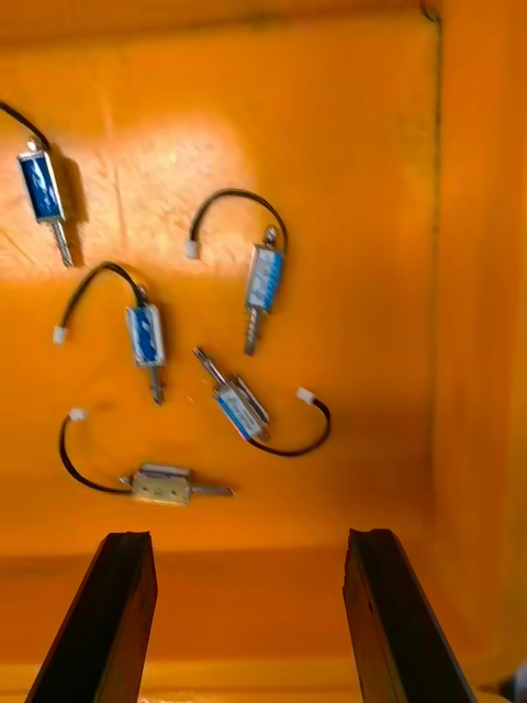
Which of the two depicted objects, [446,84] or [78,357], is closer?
[446,84]

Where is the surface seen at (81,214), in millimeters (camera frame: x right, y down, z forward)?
(-84, -62, 211)

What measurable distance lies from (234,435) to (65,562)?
12.9 cm

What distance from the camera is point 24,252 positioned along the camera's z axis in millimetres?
216

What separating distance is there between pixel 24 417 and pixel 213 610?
0.465 ft

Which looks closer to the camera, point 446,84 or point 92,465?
point 446,84

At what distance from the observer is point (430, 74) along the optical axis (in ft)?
0.628

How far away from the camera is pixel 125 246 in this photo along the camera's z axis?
21.3 centimetres

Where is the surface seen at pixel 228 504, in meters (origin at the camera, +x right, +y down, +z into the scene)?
(-0.014, 0.092, 0.241)

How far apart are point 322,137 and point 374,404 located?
0.439 feet

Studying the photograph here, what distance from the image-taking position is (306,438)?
23.1cm

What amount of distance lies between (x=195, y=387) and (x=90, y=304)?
0.225 ft

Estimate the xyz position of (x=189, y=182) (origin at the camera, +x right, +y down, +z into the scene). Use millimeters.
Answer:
(-30, -75, 205)

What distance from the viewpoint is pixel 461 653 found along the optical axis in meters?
0.183

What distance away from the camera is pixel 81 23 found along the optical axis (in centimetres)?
18.9

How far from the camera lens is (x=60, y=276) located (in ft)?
0.714

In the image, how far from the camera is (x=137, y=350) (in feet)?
0.688

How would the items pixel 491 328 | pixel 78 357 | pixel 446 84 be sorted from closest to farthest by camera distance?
pixel 491 328 → pixel 446 84 → pixel 78 357

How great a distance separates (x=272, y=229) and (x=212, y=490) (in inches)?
5.55

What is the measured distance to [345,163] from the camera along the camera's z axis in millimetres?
201

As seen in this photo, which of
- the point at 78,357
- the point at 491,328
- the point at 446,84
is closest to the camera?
the point at 491,328

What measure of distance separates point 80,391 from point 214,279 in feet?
0.310

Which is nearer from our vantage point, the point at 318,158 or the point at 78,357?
the point at 318,158
